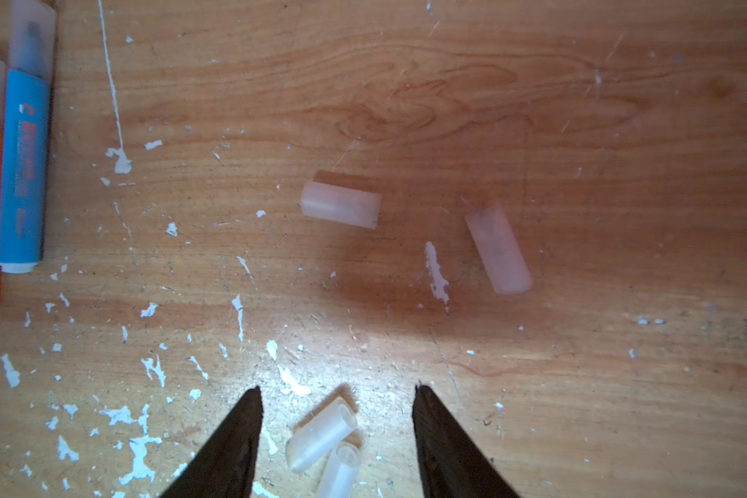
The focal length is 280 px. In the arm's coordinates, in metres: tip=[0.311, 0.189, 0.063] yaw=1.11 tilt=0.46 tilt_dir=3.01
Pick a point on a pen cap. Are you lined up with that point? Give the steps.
Pen cap: at (33, 23)
Where the gripper would land: (350, 344)
Gap right in the image ≈ -0.164 m
Gap up in the image ≈ 0.154 m
Image right, in the arm's axes = (cos(yaw), sin(yaw)) = (cos(1.11), sin(1.11)) = (0.445, 0.896)
Image up, in the arm's axes = (-sin(yaw), cos(yaw)) = (-0.896, 0.445)
Move = gap right × image right + gap up × image up = -0.164 × (0.445, 0.896) + 0.154 × (-0.896, 0.445) = (-0.211, -0.078) m
Goal = tip + move = (0.311, 0.189) + (-0.211, -0.078) = (0.100, 0.111) m
Distance to move = √((-0.211)² + (-0.078)²) = 0.225 m
Lined up (within 0.02 m)? 0.225 ≥ 0.02, so no
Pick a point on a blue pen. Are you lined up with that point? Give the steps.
Blue pen: at (24, 153)
Where the gripper would land: (350, 344)
Gap right in the image ≈ -0.170 m
Gap up in the image ≈ 0.092 m
Image right, in the arm's axes = (cos(yaw), sin(yaw)) = (cos(1.11), sin(1.11)) = (0.445, 0.896)
Image up, in the arm's axes = (-sin(yaw), cos(yaw)) = (-0.896, 0.445)
Move = gap right × image right + gap up × image up = -0.170 × (0.445, 0.896) + 0.092 × (-0.896, 0.445) = (-0.158, -0.111) m
Goal = tip + move = (0.311, 0.189) + (-0.158, -0.111) = (0.153, 0.078) m
Distance to move = √((-0.158)² + (-0.111)²) = 0.193 m
Lined up (within 0.02 m)? 0.193 ≥ 0.02, so no
